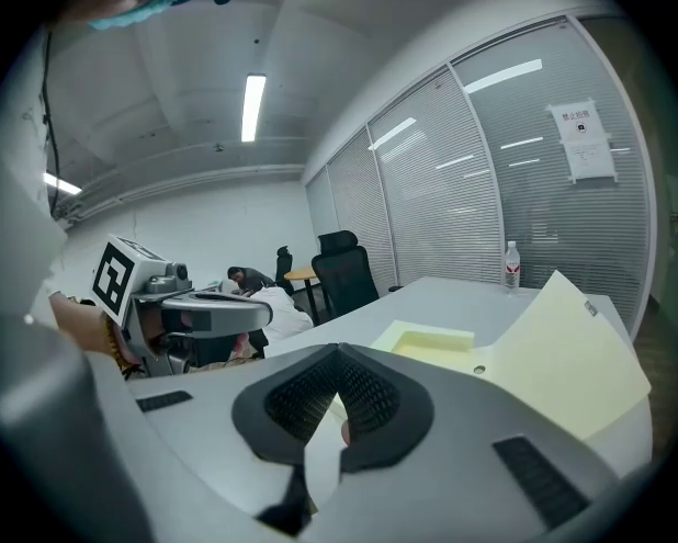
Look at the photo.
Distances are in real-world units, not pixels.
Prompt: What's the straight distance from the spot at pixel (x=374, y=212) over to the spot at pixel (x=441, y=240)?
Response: 2.9 ft

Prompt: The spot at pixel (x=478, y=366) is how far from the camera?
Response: 1.0 ft

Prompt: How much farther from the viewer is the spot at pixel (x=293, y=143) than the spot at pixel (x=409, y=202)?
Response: 4.5 ft

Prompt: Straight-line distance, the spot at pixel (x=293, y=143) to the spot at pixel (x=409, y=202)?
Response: 9.5 ft

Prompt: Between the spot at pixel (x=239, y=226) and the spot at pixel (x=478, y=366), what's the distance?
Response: 12.2 ft

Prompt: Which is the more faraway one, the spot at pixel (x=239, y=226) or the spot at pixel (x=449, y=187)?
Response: the spot at pixel (x=239, y=226)

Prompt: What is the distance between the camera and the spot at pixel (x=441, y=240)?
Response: 4.2 ft

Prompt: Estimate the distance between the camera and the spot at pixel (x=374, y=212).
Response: 6.2 ft

